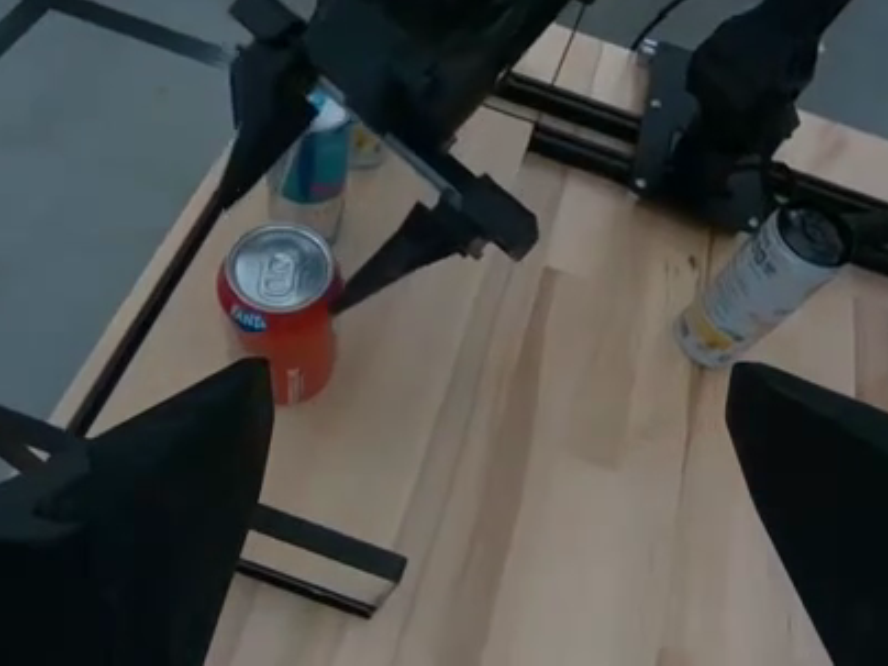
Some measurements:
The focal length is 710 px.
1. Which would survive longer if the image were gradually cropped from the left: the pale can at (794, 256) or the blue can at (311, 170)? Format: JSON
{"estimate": "the pale can"}
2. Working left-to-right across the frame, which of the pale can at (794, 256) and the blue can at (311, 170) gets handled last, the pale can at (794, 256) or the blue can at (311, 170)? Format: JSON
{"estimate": "the pale can"}
